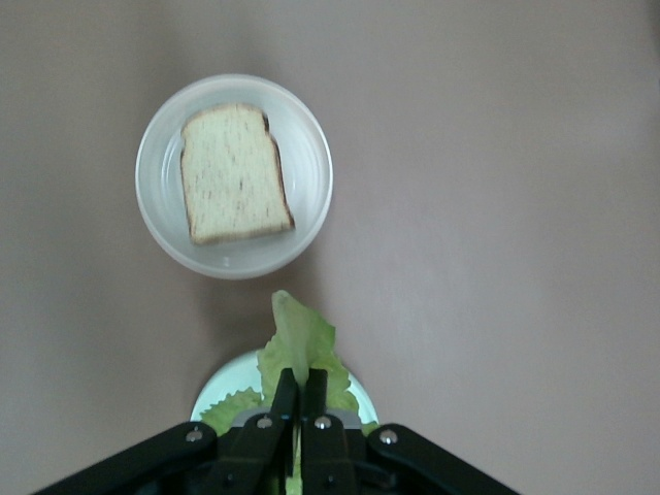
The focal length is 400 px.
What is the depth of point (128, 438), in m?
0.435
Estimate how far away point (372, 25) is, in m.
0.414
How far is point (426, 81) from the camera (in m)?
0.416
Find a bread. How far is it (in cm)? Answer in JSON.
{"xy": [234, 196], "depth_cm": 40.6}
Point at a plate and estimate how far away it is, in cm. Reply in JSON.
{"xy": [251, 258], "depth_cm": 41.1}
